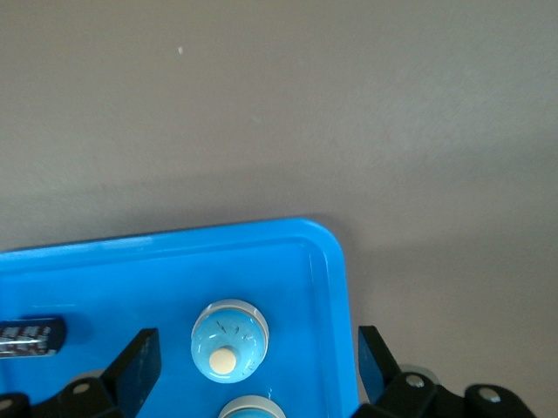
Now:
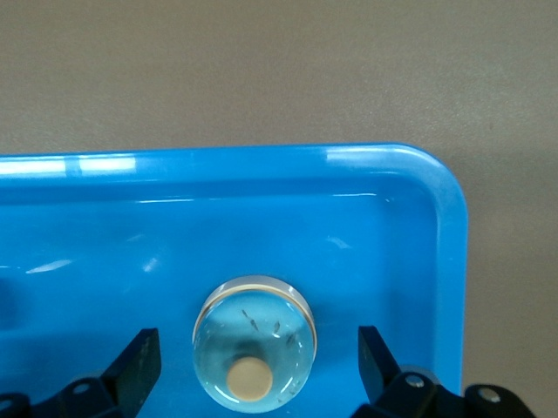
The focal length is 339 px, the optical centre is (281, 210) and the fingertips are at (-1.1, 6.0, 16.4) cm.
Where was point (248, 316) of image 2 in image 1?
[220, 324]
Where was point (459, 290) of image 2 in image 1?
[343, 298]
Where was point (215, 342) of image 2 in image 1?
[203, 341]
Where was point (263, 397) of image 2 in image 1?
[233, 372]
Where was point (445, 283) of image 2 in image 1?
[335, 295]
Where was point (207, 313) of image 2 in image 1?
[199, 324]
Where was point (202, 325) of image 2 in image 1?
[196, 331]
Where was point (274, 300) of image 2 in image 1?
[236, 314]
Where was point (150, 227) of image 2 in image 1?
[161, 274]
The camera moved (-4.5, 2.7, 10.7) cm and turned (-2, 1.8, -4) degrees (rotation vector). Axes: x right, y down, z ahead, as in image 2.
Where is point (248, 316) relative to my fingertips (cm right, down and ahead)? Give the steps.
In image 1: (220, 324)
Lens distortion: small
With the camera's turn undone = (220, 324) rotated by (2, -1.8, 4) degrees = (202, 307)
Parallax in x = 202 - 248 = -46 px
Pixels from centre = 202 - 281 = -79 px
Depth = (focal length * move right - pixels from centre * move ahead) / parallax = (339 * (-4.5) - (-79) * 10.7) / (-46) = (-1525.5 - (-845.3)) / (-46) = -680.2 / (-46) = 14.8 cm
Right of the camera = (x - centre x) * depth / focal length = (248 - 281) * 14.8 / 339 = -1.4 cm
Down from the camera = (y - centre y) * depth / focal length = (316 - 210) * 14.8 / 339 = 4.6 cm
Offset = (right, down, depth) - fingertips = (-1.4, 4.6, 14.8) - (-1.1, 6.0, 16.4) = (-0.3, -1.4, -1.6) cm
Between the fingers? maybe
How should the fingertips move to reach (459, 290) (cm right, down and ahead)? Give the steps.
In image 1: (343, 298)
Lens distortion: small
With the camera's turn undone = (343, 298) rotated by (2, -1.8, 4) degrees = (326, 289)
Parallax in x = 326 - 459 = -133 px
Pixels from centre = 326 - 281 = 45 px
Depth = (focal length * move right - pixels from centre * move ahead) / parallax = (339 * (-4.5) - 45 * 10.7) / (-133) = (-1525.5 - 481.5) / (-133) = -2007 / (-133) = 15.1 cm
Right of the camera = (x - centre x) * depth / focal length = (459 - 281) * 15.1 / 339 = 7.9 cm
Down from the camera = (y - centre y) * depth / focal length = (290 - 210) * 15.1 / 339 = 3.6 cm
Offset = (right, down, depth) - fingertips = (7.9, 3.6, 15.1) - (-1.1, 6.0, 16.4) = (9.0, -2.4, -1.3) cm
Between the fingers? no
